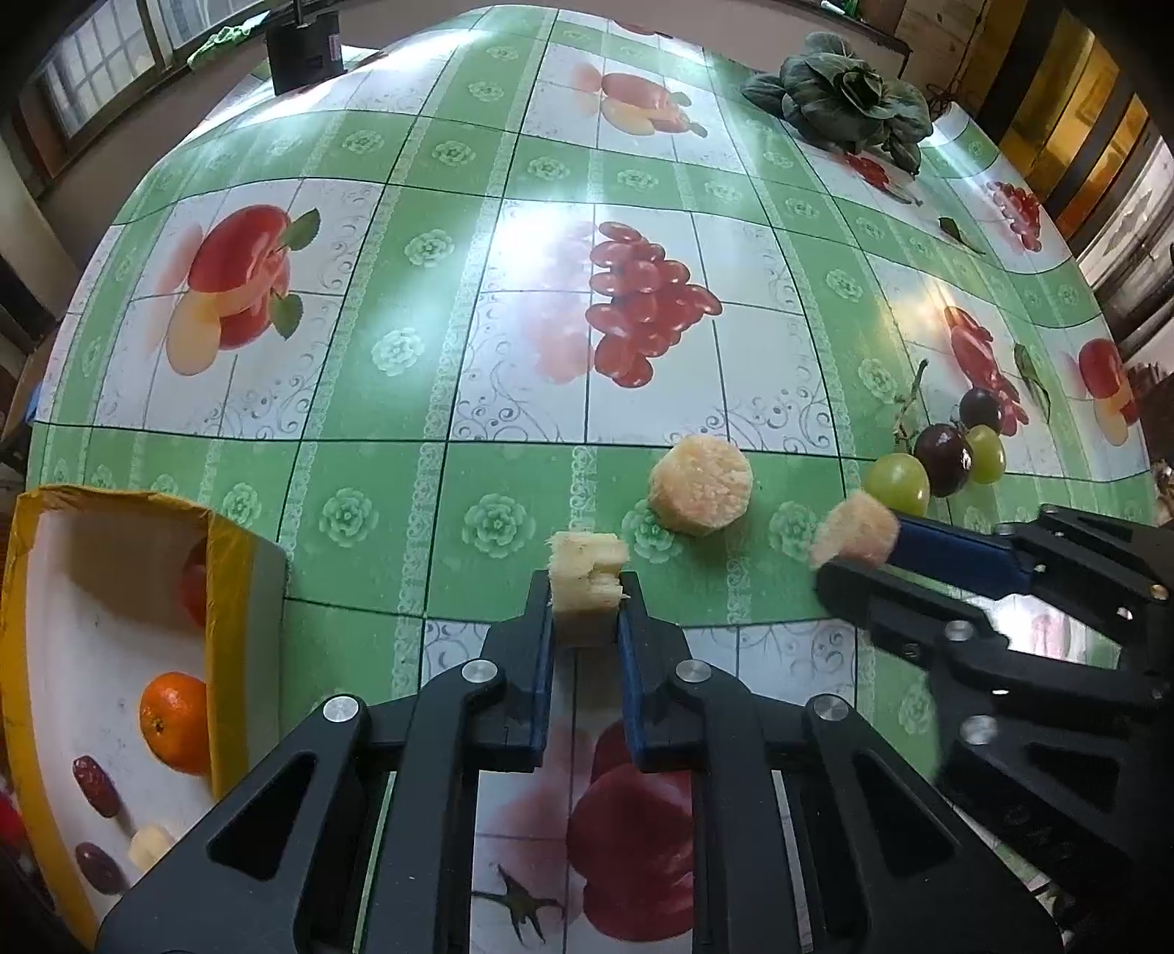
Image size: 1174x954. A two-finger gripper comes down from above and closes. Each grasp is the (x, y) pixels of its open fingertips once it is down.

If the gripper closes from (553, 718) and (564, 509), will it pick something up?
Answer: No

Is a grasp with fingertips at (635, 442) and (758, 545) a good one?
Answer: Yes

